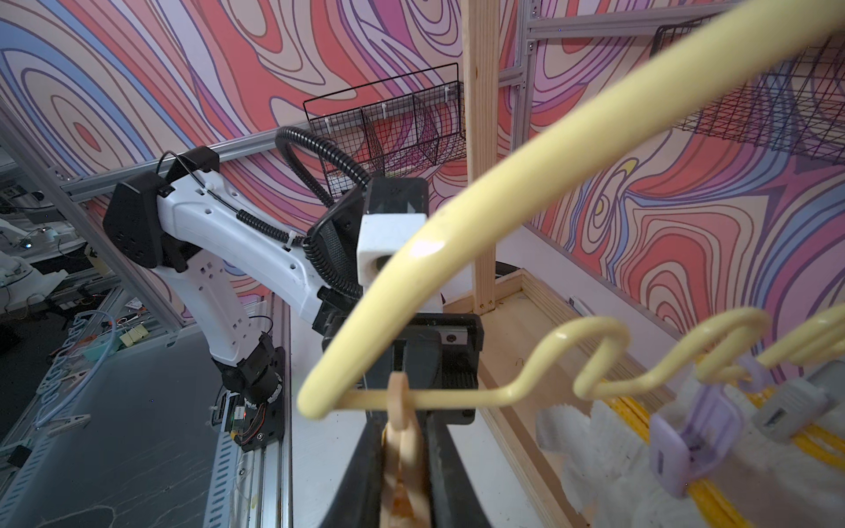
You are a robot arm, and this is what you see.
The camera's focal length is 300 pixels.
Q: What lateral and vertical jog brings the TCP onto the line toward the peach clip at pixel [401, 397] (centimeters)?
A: Move 0.3 cm to the left and 2.1 cm up to align with the peach clip at pixel [401, 397].
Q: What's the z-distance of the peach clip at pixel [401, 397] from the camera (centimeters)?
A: Depth: 8.1 cm.
